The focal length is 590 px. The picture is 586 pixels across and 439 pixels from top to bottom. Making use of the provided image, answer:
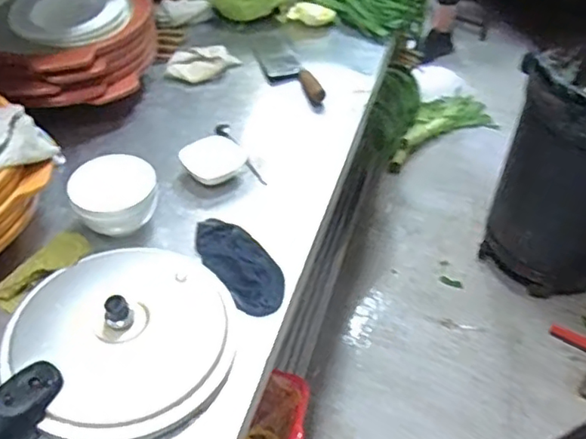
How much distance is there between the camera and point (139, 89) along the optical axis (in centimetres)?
113.2

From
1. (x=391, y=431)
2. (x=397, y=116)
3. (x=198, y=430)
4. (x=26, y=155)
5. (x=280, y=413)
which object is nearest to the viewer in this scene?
(x=198, y=430)

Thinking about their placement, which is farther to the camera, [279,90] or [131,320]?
[279,90]

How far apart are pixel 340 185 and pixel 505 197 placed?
86.4cm

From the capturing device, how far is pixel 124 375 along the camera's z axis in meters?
0.703

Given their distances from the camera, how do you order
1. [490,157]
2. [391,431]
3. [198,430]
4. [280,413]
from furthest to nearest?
[490,157] > [391,431] > [280,413] > [198,430]

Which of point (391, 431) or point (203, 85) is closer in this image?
point (203, 85)

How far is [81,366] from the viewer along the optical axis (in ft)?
2.291

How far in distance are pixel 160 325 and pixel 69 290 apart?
13.6cm

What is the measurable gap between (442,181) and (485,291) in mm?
560

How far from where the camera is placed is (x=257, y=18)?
1376 millimetres

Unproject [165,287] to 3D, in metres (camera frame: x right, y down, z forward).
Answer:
(-0.168, 0.089, 0.773)

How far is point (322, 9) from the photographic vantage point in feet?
4.573

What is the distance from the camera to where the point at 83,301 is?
29.29 inches

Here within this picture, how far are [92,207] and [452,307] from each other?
4.242ft

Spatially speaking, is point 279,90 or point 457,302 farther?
point 457,302

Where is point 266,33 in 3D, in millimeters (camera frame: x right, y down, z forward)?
(-62, -433, 1370)

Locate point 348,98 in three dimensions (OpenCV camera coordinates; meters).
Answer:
(0.116, -0.255, 1.237)

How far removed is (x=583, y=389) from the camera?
1.643m

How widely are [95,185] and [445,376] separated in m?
1.194

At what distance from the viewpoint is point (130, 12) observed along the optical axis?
3.677ft

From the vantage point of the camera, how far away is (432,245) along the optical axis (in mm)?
2058

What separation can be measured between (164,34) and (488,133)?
5.228 feet
